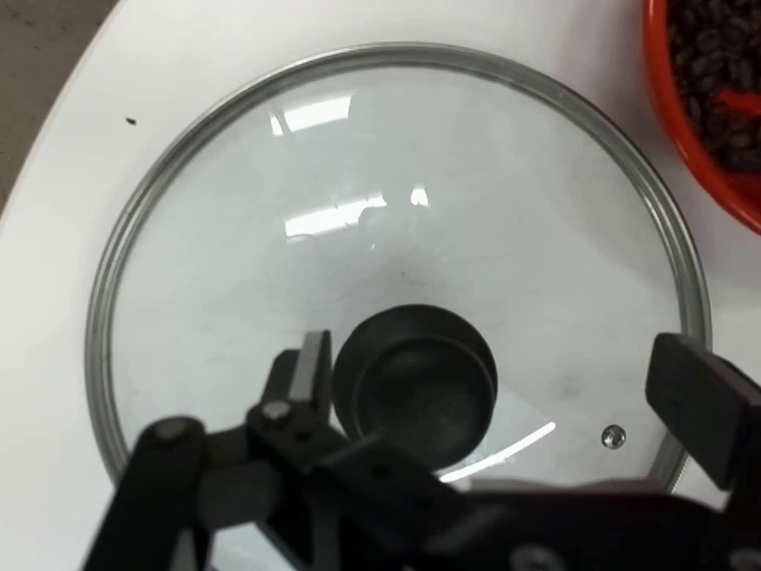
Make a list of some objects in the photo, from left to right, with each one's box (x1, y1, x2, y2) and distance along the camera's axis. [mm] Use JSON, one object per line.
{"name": "glass pot lid", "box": [86, 44, 709, 488], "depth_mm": 226}
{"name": "coffee bean", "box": [693, 75, 719, 94], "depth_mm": 223}
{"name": "coffee bean", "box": [696, 29, 721, 53], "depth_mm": 217}
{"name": "coffee bean", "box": [727, 109, 752, 132], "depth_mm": 228}
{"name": "coffee bean", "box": [737, 59, 755, 91], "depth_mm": 224}

